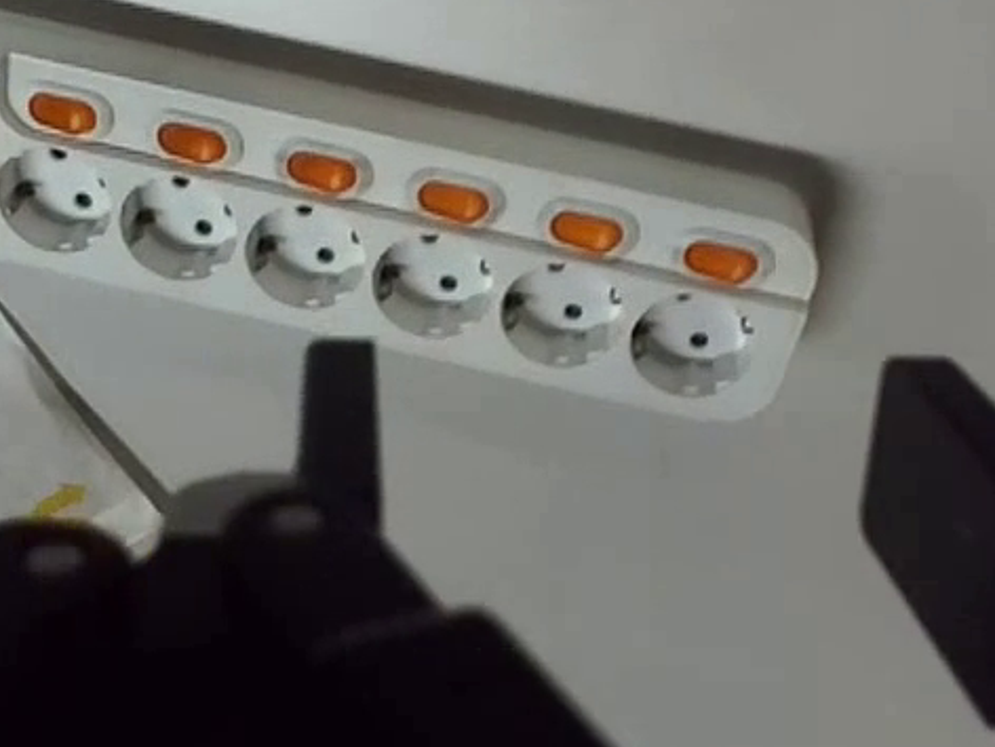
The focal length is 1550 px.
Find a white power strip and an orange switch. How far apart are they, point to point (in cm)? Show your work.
White power strip: pixel (144, 150), depth ≈ 49.2 cm
Orange switch: pixel (726, 262), depth ≈ 47.4 cm
Gap across the image ≈ 18.4 cm
Depth gap = 49.2 − 47.4 = 1.8 cm
Straight-line distance = √(gap across the image² + depth gap²) = √(18.4² + 1.8²) = 18.5 cm
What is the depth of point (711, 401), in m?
0.498
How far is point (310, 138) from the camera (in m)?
0.479
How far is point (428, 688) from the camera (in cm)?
9.5
